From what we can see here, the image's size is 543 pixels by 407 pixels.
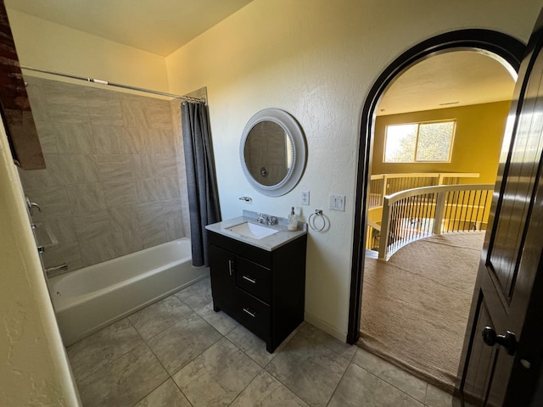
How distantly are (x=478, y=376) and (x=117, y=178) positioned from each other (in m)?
3.20

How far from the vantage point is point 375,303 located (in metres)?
2.19

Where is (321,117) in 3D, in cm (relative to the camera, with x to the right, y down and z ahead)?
(36, -62, 158)

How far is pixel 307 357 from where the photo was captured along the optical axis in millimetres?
1641

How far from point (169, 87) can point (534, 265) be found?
3.36 metres

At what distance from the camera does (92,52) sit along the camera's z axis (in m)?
2.18

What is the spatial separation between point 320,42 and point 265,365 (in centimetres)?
230

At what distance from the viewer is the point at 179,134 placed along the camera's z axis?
2.79 m

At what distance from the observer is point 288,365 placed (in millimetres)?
1582

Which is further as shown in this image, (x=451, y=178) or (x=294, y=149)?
(x=451, y=178)

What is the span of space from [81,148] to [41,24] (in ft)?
3.47

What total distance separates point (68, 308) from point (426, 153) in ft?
23.6

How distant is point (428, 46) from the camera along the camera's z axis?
116cm

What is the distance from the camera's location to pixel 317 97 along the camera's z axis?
5.14 feet

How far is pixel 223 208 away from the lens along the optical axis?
254 centimetres

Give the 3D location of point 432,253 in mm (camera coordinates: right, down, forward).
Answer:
(2338, 734, 3172)

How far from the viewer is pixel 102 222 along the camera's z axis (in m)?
2.40

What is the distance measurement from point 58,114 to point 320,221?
8.49 ft

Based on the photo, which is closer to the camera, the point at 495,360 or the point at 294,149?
the point at 495,360

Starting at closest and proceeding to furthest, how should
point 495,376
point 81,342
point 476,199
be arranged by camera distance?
1. point 495,376
2. point 81,342
3. point 476,199

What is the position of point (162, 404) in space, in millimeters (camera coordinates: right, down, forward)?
(-672, 1237, 1345)

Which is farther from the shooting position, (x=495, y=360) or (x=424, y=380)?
(x=424, y=380)

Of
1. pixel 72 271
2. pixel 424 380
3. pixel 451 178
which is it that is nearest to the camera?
pixel 424 380
